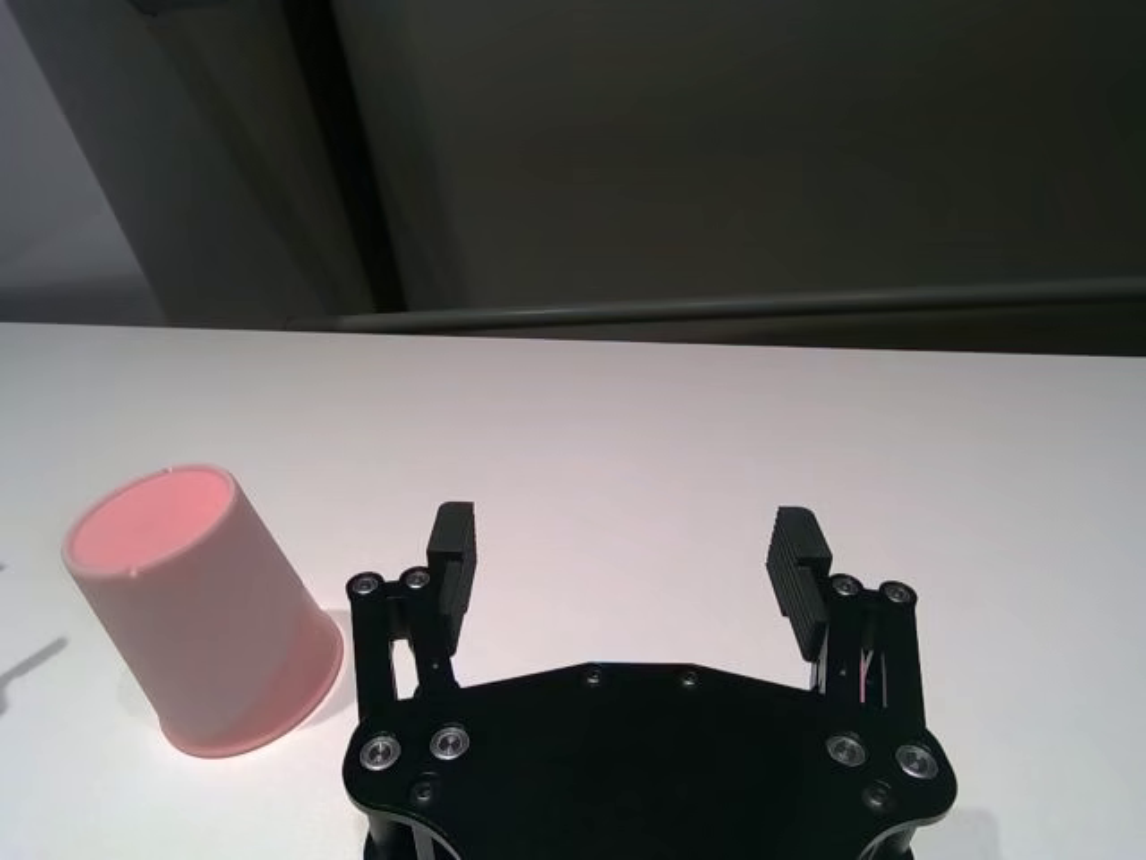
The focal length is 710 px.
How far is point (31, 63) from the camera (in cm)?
51.5
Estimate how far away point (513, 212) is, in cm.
89.5
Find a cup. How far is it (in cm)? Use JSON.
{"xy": [199, 611], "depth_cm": 20.9}
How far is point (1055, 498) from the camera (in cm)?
29.2
